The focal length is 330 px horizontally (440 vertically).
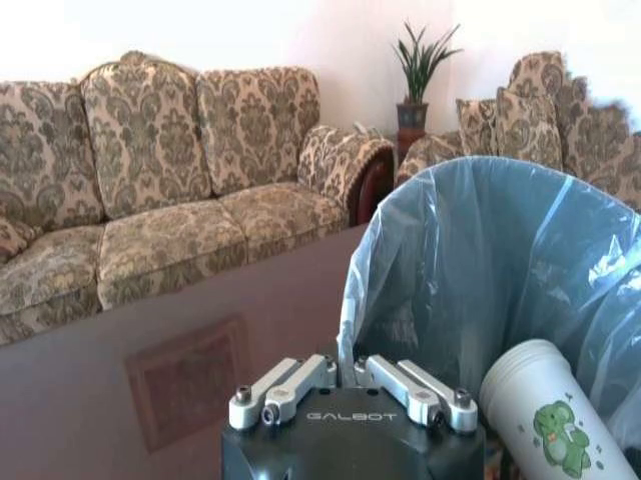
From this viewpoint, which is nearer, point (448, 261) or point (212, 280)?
point (448, 261)

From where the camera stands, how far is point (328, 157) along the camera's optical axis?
1.825 m

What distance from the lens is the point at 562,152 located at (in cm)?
159.0

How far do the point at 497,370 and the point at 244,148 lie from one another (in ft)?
6.022

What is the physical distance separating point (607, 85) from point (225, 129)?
6.175 feet

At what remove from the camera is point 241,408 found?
13.3cm

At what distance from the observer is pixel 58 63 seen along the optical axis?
1703 mm

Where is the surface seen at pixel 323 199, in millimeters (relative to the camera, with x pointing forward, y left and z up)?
(1699, 7, 171)

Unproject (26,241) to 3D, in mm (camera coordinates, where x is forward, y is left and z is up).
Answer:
(1354, 1246, 4)

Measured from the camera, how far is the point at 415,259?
0.215 metres

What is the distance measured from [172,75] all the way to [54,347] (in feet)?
4.310

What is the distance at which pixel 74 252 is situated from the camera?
1.305 metres

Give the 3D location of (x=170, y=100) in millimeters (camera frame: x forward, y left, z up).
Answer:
(1739, 824, 574)

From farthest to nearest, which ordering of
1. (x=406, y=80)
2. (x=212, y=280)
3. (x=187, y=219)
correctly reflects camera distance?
(x=406, y=80) → (x=187, y=219) → (x=212, y=280)

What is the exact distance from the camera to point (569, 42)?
219.4 cm

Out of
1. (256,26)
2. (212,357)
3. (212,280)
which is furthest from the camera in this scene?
(256,26)

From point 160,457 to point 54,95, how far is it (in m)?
1.599

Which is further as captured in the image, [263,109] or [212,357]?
[263,109]

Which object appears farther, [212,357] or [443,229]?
[212,357]

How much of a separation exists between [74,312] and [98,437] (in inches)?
28.71

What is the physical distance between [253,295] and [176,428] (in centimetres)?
37.6

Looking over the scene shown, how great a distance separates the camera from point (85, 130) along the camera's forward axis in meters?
1.587

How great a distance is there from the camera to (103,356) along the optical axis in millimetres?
746
